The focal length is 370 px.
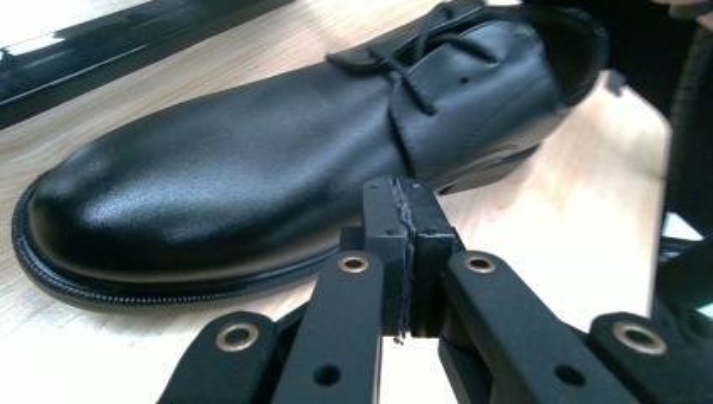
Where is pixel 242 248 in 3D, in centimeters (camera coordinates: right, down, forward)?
(-4.0, 1.6, 12.9)

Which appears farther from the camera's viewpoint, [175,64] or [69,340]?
[175,64]

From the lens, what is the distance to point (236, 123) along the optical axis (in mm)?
150

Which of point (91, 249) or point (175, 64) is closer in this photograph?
point (91, 249)

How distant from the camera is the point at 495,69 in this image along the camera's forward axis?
0.175 meters

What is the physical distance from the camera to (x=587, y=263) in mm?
251

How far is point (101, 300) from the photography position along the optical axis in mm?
127

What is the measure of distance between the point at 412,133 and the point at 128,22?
0.168 meters

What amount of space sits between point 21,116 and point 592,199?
1.194 ft

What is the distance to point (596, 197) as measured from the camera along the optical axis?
0.961ft

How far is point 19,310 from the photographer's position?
0.131 m

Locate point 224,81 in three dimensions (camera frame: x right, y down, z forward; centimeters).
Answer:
(-7.8, -7.1, 21.5)

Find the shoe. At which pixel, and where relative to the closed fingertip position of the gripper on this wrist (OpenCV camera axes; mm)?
(254, 169), offset (-49, -15, 29)

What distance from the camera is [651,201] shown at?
1.051 ft

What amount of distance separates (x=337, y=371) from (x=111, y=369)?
4.91 inches

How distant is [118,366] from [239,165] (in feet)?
0.282

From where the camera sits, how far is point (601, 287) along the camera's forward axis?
0.804 feet

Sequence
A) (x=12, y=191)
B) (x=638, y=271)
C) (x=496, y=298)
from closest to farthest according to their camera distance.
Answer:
1. (x=496, y=298)
2. (x=12, y=191)
3. (x=638, y=271)
